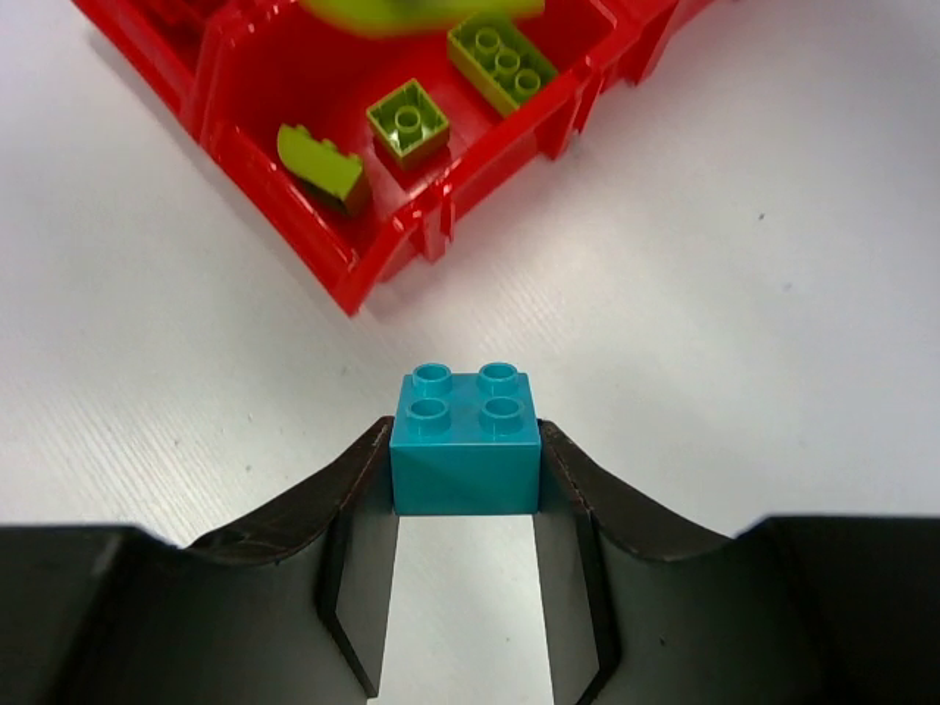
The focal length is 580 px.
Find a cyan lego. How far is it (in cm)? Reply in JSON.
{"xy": [464, 434], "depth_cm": 12.1}
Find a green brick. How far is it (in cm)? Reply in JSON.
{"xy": [488, 50], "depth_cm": 30.3}
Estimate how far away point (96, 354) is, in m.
0.299
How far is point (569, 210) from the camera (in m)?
0.317
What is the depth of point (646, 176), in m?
0.321
